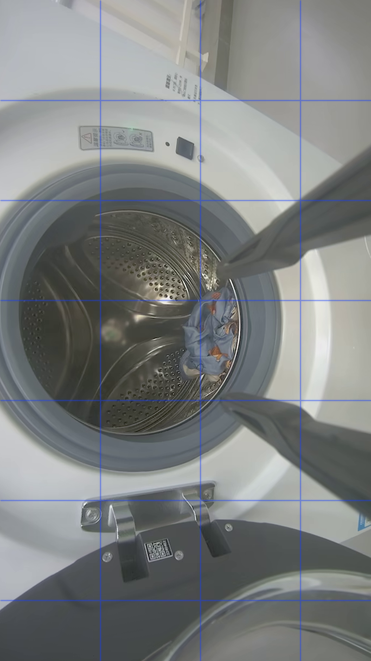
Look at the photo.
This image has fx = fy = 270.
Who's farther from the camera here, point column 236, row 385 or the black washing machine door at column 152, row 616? point column 236, row 385
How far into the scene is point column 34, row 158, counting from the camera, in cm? 24.4
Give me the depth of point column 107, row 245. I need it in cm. 60.6
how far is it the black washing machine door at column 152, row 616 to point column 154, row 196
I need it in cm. 36.5
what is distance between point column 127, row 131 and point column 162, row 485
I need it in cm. 37.8
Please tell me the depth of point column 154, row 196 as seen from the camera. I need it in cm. 30.2
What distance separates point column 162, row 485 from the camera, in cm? 27.3
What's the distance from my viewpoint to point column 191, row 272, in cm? 66.0
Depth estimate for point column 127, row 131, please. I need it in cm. 28.2
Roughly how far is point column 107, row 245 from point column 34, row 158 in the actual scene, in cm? 36.6
